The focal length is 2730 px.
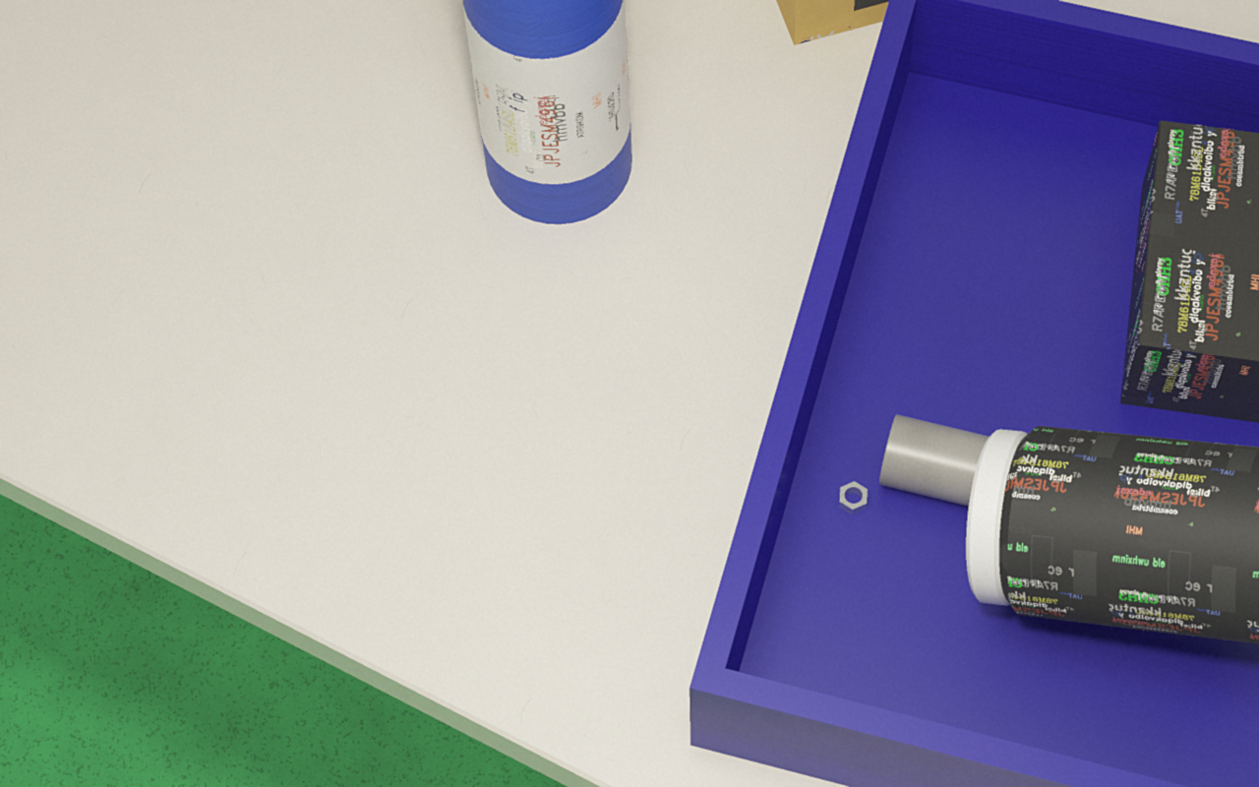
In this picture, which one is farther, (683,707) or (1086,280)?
(1086,280)

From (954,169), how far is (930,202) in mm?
23

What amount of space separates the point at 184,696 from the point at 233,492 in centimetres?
79.0

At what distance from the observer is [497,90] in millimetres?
1298

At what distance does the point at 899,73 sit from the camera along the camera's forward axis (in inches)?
53.87

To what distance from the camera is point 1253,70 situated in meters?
1.34

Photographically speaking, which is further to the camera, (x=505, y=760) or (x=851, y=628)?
(x=505, y=760)

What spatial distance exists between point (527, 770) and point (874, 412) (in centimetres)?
78.9

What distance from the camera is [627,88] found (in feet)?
4.38

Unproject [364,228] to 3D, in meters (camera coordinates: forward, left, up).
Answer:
(1.395, 0.136, 0.084)

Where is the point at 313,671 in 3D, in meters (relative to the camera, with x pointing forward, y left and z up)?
(2.090, 0.243, -0.213)

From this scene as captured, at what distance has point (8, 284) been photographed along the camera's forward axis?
138.6 centimetres

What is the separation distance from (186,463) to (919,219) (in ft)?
1.27

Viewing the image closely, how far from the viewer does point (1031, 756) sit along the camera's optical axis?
3.867 ft

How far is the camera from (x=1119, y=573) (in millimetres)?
1186

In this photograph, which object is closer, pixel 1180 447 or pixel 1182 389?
pixel 1180 447

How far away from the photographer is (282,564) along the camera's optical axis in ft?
4.30
